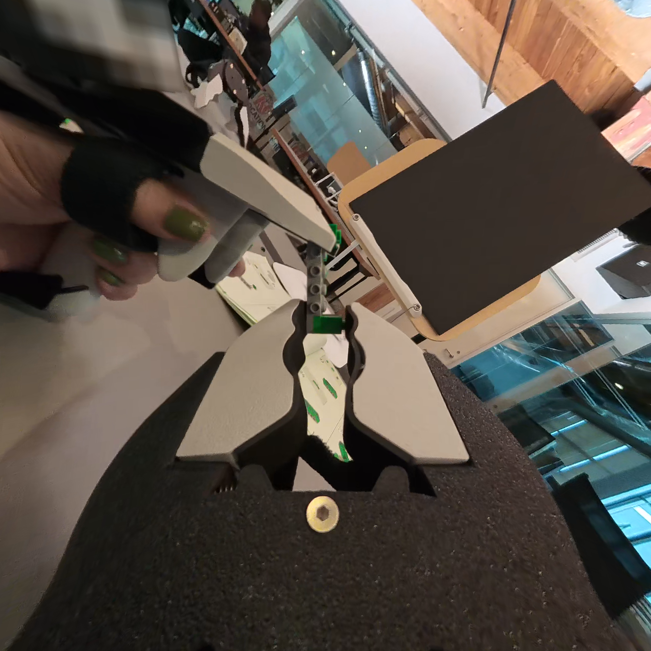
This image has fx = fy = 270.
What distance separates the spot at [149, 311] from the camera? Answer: 20.8 centimeters
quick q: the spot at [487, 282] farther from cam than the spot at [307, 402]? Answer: Yes
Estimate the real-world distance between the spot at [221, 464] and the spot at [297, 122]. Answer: 552.8 centimeters
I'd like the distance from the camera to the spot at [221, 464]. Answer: 6.1 centimeters
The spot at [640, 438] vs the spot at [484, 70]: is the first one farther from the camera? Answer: Yes
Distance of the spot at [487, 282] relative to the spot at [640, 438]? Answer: 615.8 centimeters
